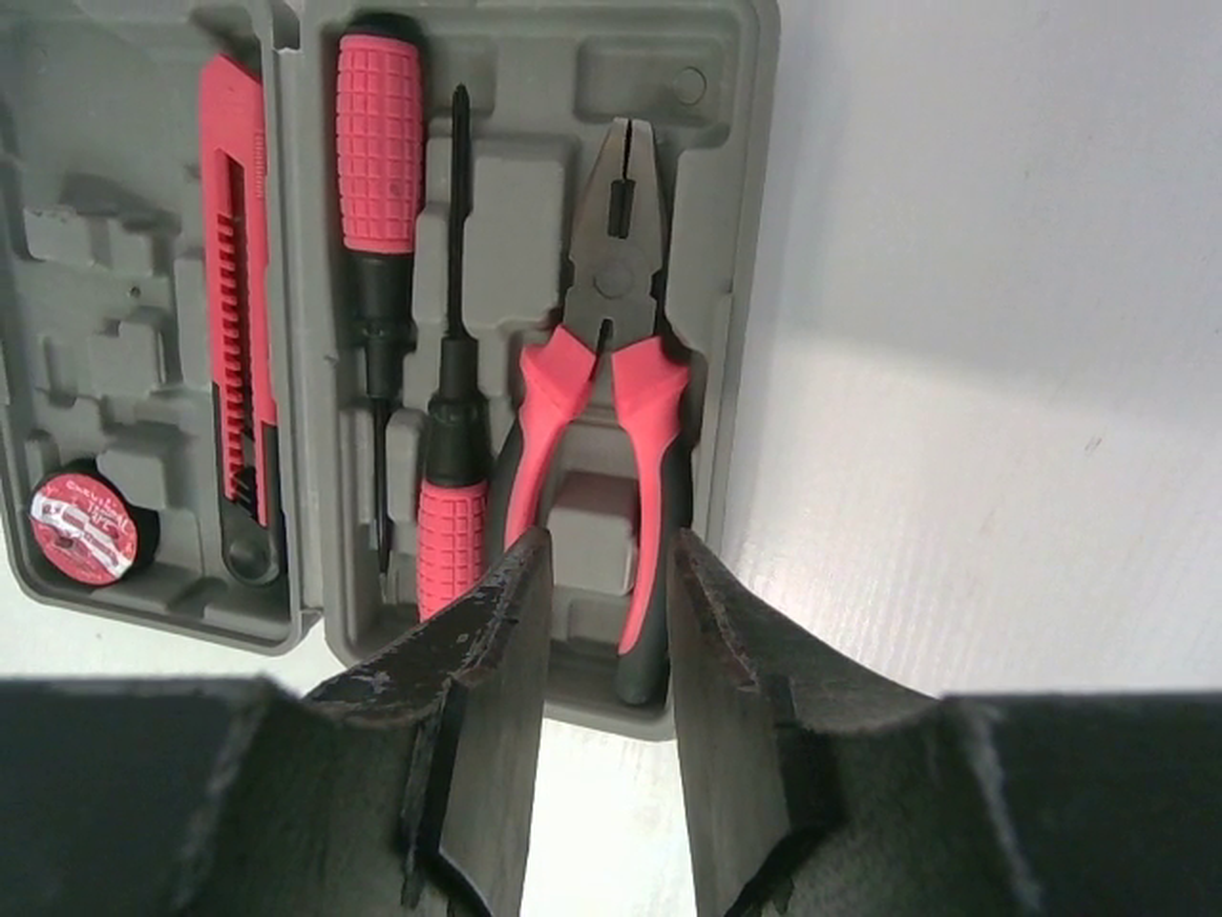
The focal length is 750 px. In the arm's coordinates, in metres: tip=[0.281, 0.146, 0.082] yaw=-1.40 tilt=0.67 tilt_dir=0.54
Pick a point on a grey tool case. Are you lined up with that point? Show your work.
Grey tool case: pixel (104, 319)
Going straight down, the gripper lands at: (660, 470)
Gap right in the image ~ -0.191 m
Gap up in the image ~ 0.033 m
Image right, in the arm's axes = (cos(yaw), sin(yaw)) = (cos(-1.40), sin(-1.40)) = (0.170, -0.985)
Image up, in the arm's axes = (-sin(yaw), cos(yaw)) = (0.985, 0.170)
Move = gap right * image right + gap up * image up = -0.191 * (0.170, -0.985) + 0.033 * (0.985, 0.170) = (0.000, 0.194) m
New position = tip + move = (0.281, 0.146) + (0.000, 0.194) = (0.281, 0.340) m
Length of the move = sqrt(0.000**2 + 0.194**2) = 0.194 m
Lined up (within 0.02 m)? 0.194 >= 0.02, so no
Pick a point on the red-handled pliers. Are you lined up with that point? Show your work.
Red-handled pliers: pixel (617, 253)
Going straight down, the gripper lands at: (660, 470)
Gap right in the image ~ -0.013 m
Gap up in the image ~ 0.055 m
Image right, in the arm's axes = (cos(yaw), sin(yaw)) = (cos(-1.40), sin(-1.40)) = (0.170, -0.985)
Image up, in the arm's axes = (-sin(yaw), cos(yaw)) = (0.985, 0.170)
Move = gap right * image right + gap up * image up = -0.013 * (0.170, -0.985) + 0.055 * (0.985, 0.170) = (0.052, 0.022) m
New position = tip + move = (0.281, 0.146) + (0.052, 0.022) = (0.333, 0.168) m
Length of the move = sqrt(0.052**2 + 0.022**2) = 0.056 m
Lined up (within 0.02 m)? 0.056 >= 0.02, so no
